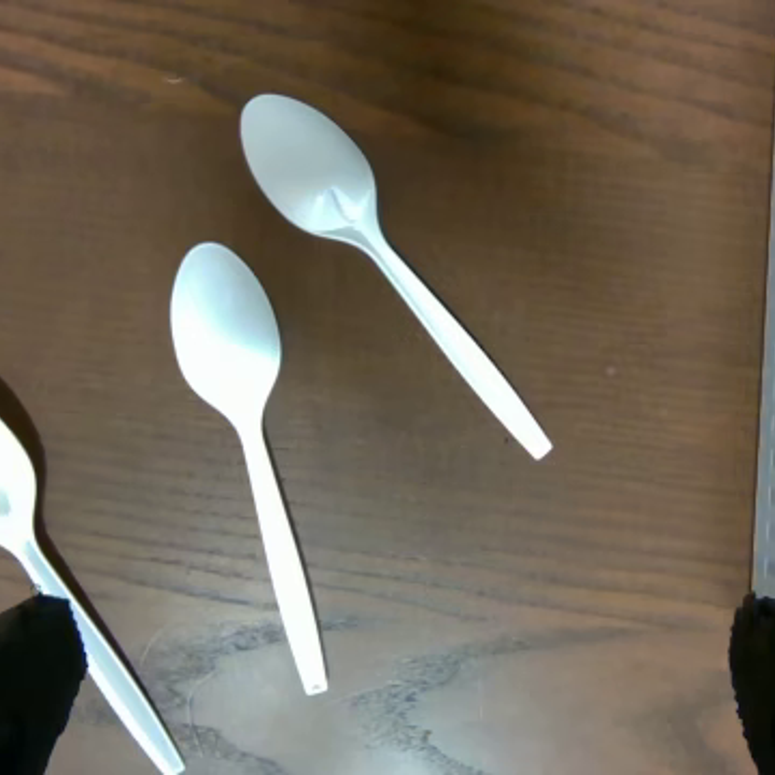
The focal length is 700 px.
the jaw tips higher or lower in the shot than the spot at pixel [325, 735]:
higher
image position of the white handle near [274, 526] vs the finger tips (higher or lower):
higher
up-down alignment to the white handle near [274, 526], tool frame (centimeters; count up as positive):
-8.6
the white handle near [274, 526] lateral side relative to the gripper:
left
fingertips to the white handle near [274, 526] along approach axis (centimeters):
13.7
